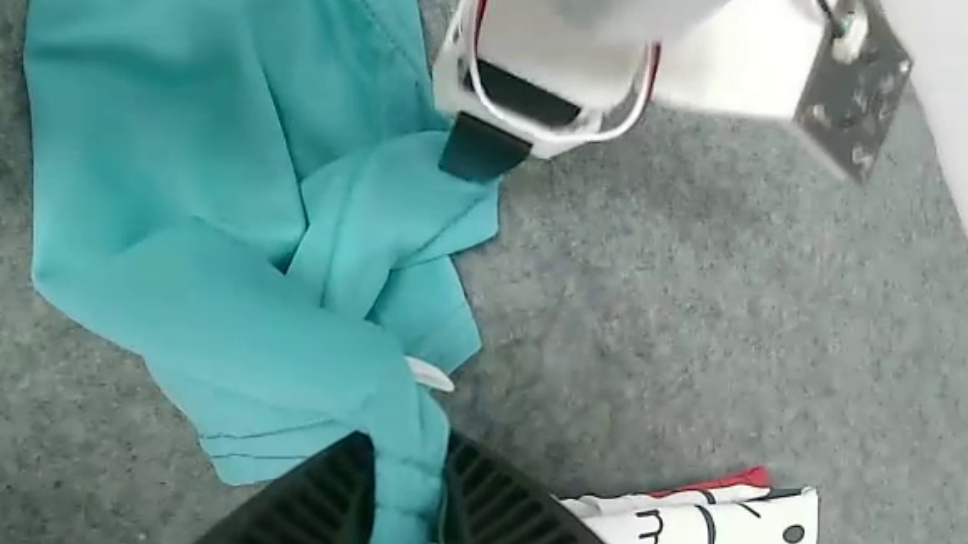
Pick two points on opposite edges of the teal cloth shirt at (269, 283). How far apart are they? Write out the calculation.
Physical span ≈ 14.9 cm
Endpoints: (43, 293), (456, 276)
Apparent span = √((456 − 43)² + (293 − 276)²) = 413 px
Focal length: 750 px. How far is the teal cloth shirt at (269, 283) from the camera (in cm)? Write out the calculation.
Depth = focal length × physical span / apparent span = 750 × 14.9 / 413 = 27.1 cm
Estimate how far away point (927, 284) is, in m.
0.45
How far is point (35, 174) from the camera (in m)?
0.24
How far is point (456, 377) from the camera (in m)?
0.32
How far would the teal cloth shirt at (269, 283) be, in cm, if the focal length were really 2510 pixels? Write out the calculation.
Depth = focal length × physical span / apparent span = 2510 × 14.9 / 413 = 90.6 cm
